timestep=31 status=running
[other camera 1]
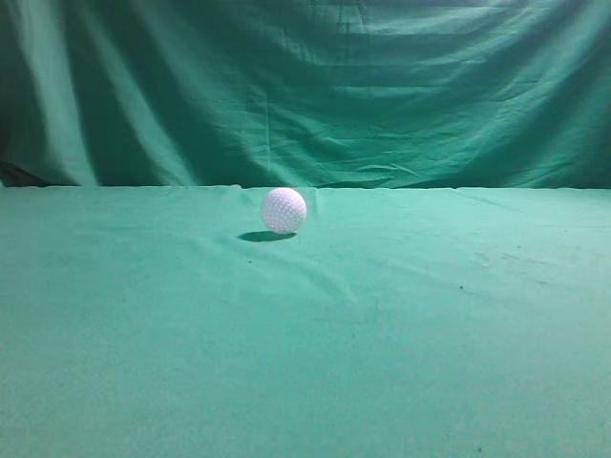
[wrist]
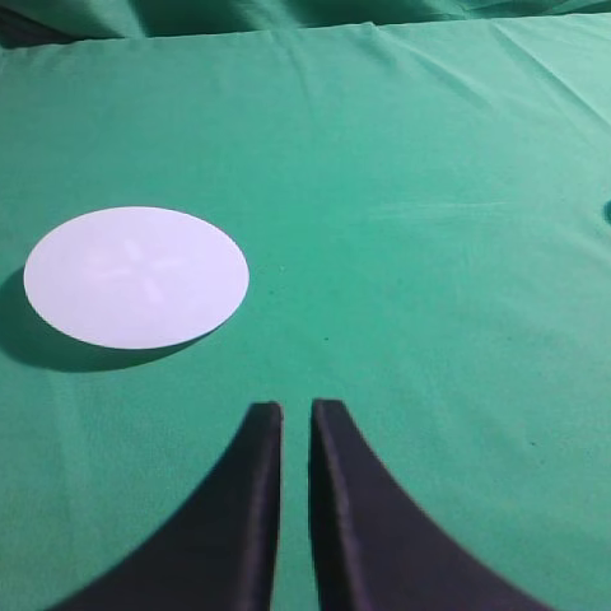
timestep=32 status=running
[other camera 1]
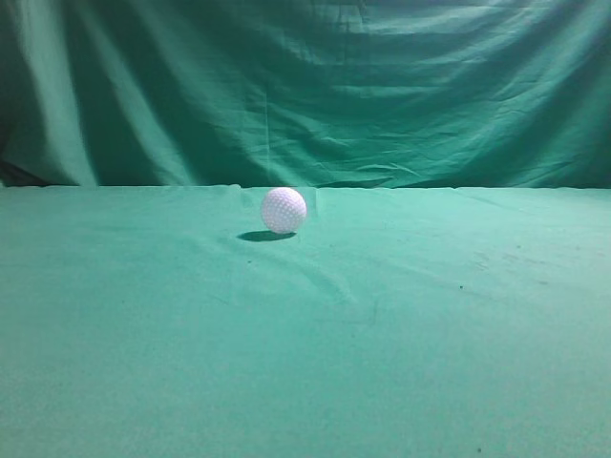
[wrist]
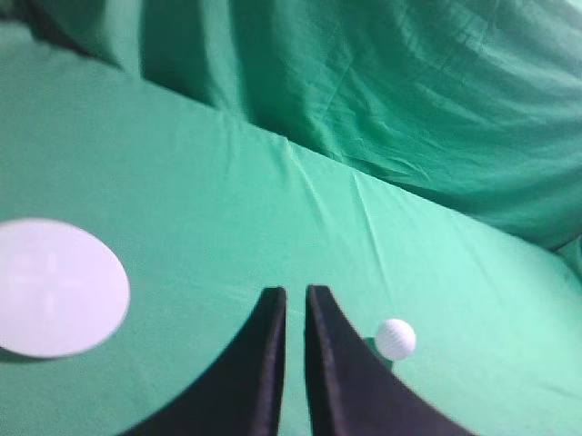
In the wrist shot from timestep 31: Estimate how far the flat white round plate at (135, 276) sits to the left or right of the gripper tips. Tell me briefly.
86mm to the left.

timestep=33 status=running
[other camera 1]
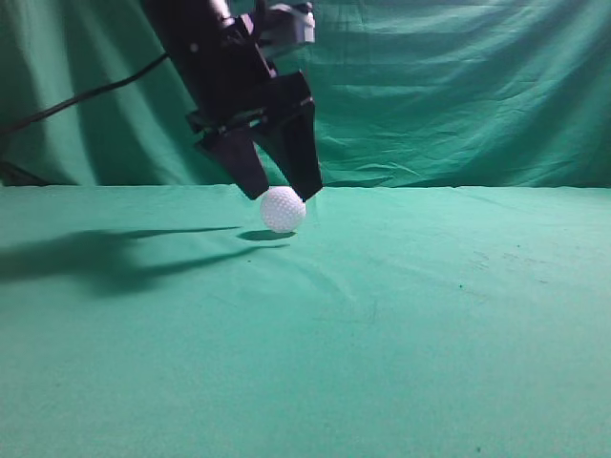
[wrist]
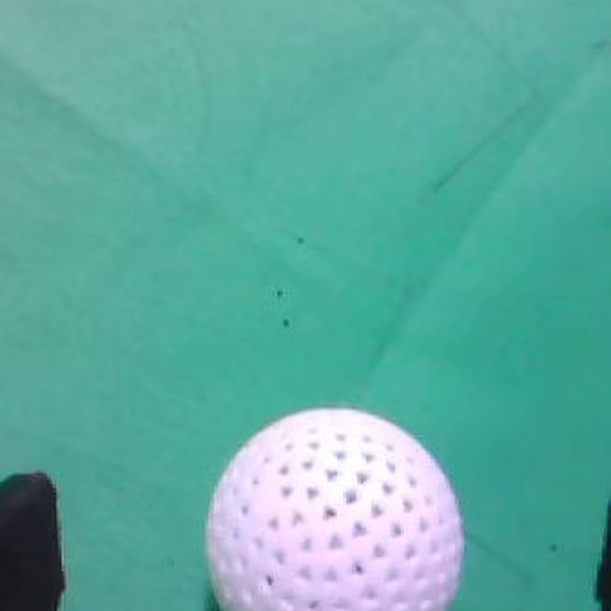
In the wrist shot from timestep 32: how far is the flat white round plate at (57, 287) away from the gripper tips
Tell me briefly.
Approximately 278mm.

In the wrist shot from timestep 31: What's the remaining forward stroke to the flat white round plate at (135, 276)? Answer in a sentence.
That'd be 217mm.

